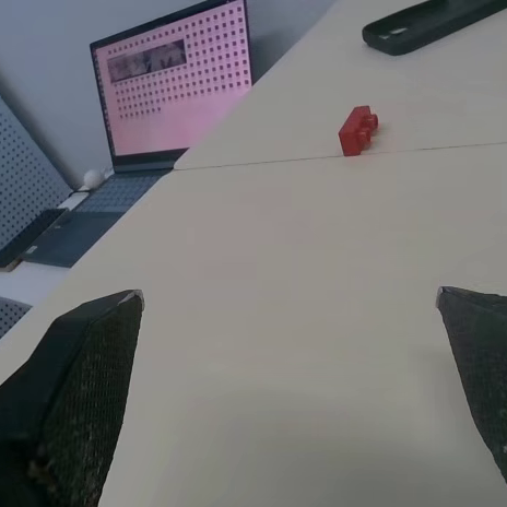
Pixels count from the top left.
If I poke the small red block at pixel (357,130) on its left side, will it slide toward the centre of the photo?
1. no
2. yes
1. no
Going by the picture, should the laptop at pixel (165,87) be shifted right or left to make it more off-centre?
1. left
2. right
1. left
A hand sweeping in sideways from the right side of the frame would come level with which one first, the laptop at pixel (165,87) or the small red block at pixel (357,130)?
1. the small red block
2. the laptop
1. the small red block
Which wording, closer to or farther from, turns 'the small red block at pixel (357,130) is ___ the lens than the laptop at pixel (165,87)' into an incorrect statement?
1. farther from
2. closer to
1. farther from
